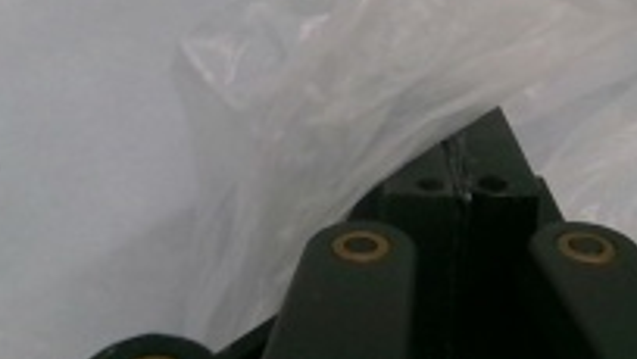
* **dist the spot at x=626, y=313 to the spot at x=438, y=213 (millimetres):** 24
* **closer to camera (the spot at x=92, y=257 vs the spot at x=438, y=213):** spot at x=438, y=213
* **more distant of the spot at x=82, y=298 / the spot at x=626, y=313:** spot at x=82, y=298
* **the spot at x=192, y=4 z distance from camera (millimetres):** 104
* **measured depth of the spot at x=35, y=220 (millimetres):** 99
* **Euclidean the spot at x=35, y=220–the spot at x=82, y=298 (millimetres):** 13
* **the spot at x=73, y=132 distance to camera (millimetres):** 103
